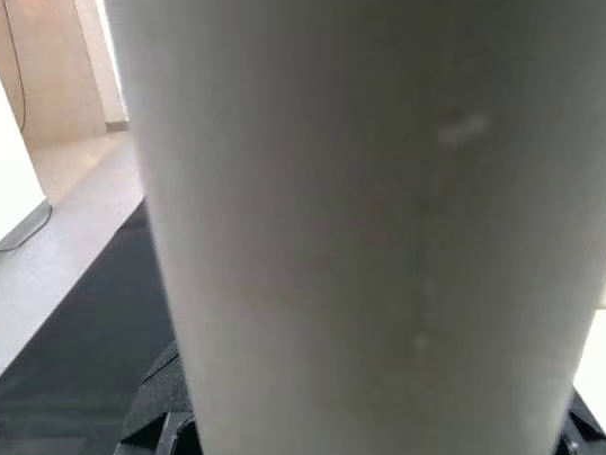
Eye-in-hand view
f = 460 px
What is the Euclidean distance between pixel (x=358, y=260) and pixel (x=533, y=267) in cm?
~1.7 centimeters
What is the Euclidean distance between pixel (x=451, y=94) and pixel (x=187, y=428) in cm?
~5.6 centimeters
What is the Euclidean distance between pixel (x=491, y=259) and pixel (x=374, y=295) in cm?
~1.2 centimeters
What is the depth value of pixel (x=491, y=259) in cm?
4.3 centimeters, roughly.
Please tell me the depth of pixel (x=338, y=365) as seen from the camera. Use cm.
4.9 centimeters from the camera.
Looking at this photo, is pixel (x=451, y=94) farther from the camera than pixel (x=187, y=428)? Yes or no?
No
please estimate depth for pixel (x=533, y=267)
Use cm.
It's 4.4 centimeters away.
